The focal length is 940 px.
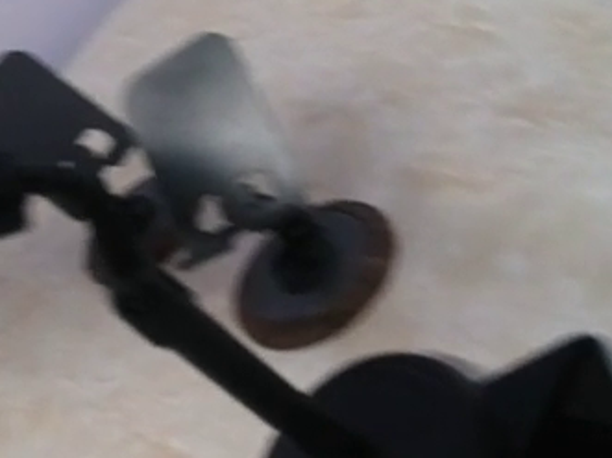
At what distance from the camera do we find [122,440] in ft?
1.588

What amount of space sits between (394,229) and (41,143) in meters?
0.219

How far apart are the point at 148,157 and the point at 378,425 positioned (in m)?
0.172

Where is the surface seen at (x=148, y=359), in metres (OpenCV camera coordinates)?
(-0.087, 0.073, 0.517)

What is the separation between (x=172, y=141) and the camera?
1.457 feet

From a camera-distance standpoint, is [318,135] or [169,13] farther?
[169,13]

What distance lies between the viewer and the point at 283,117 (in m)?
0.606

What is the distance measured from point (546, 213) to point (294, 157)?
0.183m

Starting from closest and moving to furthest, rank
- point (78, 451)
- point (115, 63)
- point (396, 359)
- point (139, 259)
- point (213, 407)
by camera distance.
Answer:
1. point (139, 259)
2. point (396, 359)
3. point (213, 407)
4. point (78, 451)
5. point (115, 63)

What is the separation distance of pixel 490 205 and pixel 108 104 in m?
0.408

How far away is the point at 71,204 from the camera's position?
269mm

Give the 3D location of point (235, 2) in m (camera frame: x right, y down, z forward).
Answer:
(-0.056, -0.184, 0.759)

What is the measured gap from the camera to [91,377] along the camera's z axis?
0.534m

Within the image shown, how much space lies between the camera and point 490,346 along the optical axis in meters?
0.399

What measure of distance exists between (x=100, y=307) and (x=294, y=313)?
16.8cm

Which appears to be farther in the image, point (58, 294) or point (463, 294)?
point (58, 294)

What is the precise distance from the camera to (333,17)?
2.154ft

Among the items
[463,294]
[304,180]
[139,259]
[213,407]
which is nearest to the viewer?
[139,259]

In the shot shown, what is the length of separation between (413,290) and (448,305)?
2.3cm

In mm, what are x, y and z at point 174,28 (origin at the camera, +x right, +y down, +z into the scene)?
(-110, -171, 793)

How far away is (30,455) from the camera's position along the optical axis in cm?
51.8

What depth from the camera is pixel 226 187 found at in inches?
17.19
